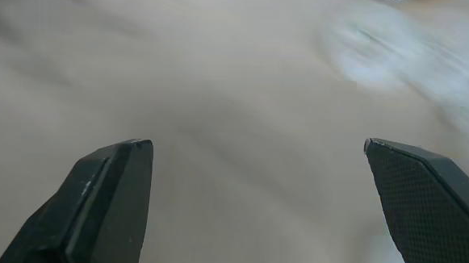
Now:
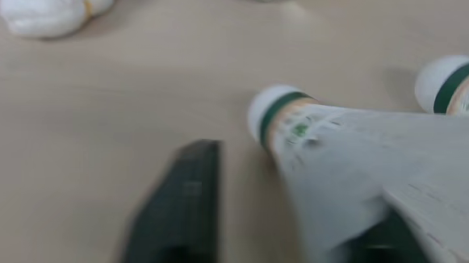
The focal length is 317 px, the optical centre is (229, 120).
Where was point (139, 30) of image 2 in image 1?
out of view
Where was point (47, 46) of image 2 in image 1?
out of view
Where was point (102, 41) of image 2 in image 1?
out of view
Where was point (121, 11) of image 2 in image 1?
out of view
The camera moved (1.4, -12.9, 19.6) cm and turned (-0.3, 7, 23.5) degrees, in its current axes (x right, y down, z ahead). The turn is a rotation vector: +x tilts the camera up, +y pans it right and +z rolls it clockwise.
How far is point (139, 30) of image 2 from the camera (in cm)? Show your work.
Match in image 1: out of view, so can't triangulate
Depth by eye ≈ 20.5 cm
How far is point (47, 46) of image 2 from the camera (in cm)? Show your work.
Match in image 1: out of view, so can't triangulate
Depth by eye ≈ 20.1 cm
